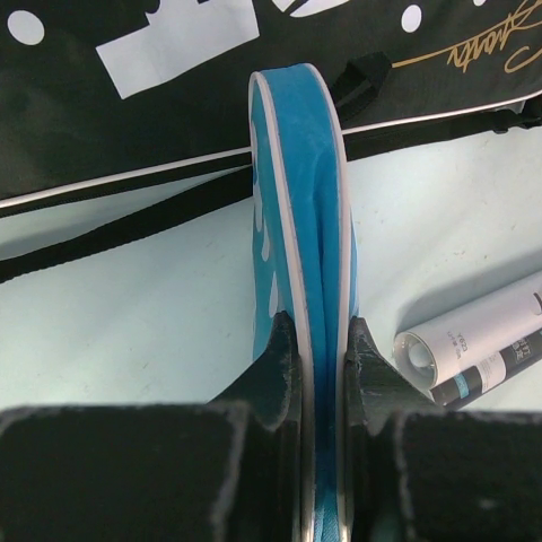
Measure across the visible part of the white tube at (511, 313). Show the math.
True size ≈ 6.1 cm
Endpoints: (501, 289), (522, 337)
Size in pixels = √((522 − 501)² + (337 − 289)²) = 52 px
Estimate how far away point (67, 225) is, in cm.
24.5
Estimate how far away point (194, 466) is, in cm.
3.6
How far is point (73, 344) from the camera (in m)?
0.281
